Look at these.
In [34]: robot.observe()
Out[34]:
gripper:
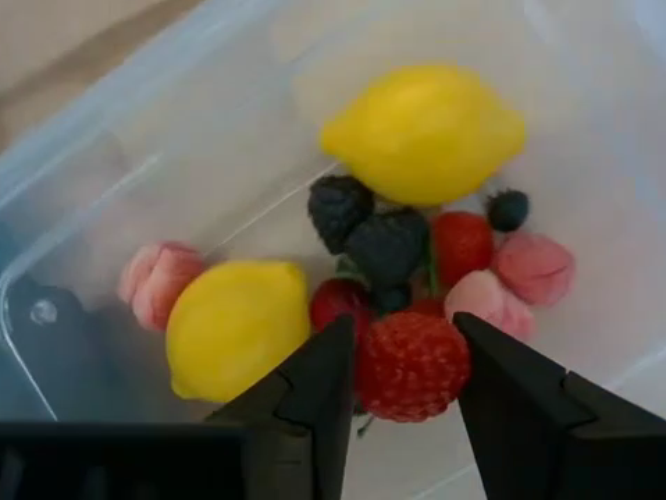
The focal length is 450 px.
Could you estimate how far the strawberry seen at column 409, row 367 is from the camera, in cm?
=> Roughly 8.6 cm.
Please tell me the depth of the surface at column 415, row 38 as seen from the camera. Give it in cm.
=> Estimated at 16.8 cm.
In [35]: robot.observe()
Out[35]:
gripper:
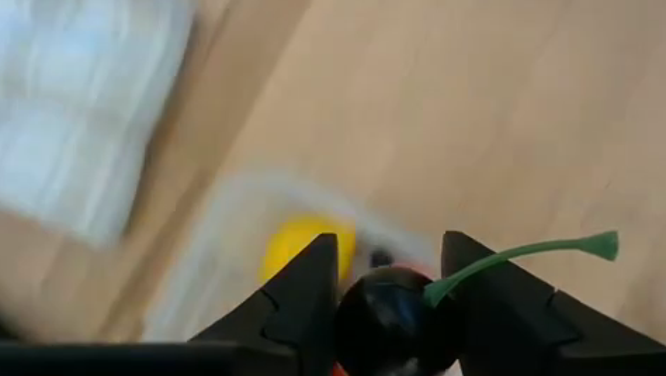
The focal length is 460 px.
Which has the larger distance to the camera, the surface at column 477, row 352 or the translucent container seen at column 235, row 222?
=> The translucent container seen at column 235, row 222 is the farther one.
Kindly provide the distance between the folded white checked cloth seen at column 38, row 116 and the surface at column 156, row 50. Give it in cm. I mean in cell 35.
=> Looks like 8.2 cm.
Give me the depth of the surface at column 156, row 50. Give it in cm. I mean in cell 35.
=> Roughly 27.6 cm from the viewpoint.
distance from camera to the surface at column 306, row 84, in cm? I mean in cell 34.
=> Looks like 17.2 cm.
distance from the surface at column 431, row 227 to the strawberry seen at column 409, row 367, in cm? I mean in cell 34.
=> Roughly 7.6 cm in a straight line.
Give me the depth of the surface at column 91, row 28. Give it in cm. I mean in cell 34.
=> Around 17.8 cm.
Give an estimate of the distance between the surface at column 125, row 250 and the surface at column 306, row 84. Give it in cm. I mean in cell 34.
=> My estimate is 9.5 cm.
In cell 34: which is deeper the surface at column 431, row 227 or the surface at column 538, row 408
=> The surface at column 431, row 227 sits farther back.
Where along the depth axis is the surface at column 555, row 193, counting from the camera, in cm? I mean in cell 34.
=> Somewhere near 16.6 cm.
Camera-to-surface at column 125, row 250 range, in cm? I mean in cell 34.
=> Roughly 17.9 cm.
